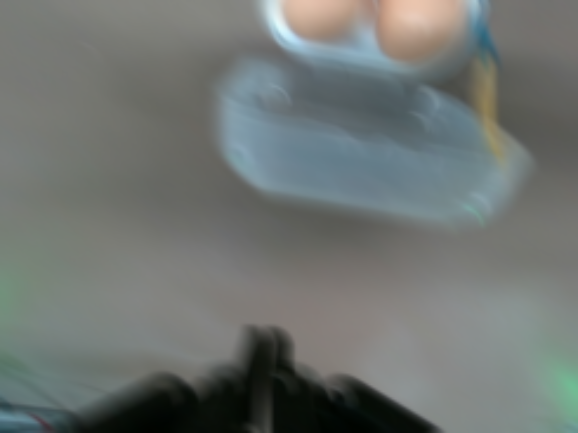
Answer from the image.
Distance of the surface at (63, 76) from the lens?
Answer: Roughly 22.9 cm
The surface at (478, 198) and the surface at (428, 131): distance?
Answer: Roughly 6.0 cm
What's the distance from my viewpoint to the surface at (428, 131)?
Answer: Roughly 23.2 cm
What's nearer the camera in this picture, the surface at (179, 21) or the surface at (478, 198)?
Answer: The surface at (179, 21)
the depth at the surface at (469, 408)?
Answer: Roughly 46.2 cm
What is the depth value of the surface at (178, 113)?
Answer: Roughly 24.1 cm
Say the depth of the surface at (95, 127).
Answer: Roughly 25.0 cm
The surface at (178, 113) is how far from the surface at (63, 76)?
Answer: Roughly 7.7 cm
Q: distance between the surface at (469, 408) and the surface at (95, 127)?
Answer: Roughly 53.7 cm
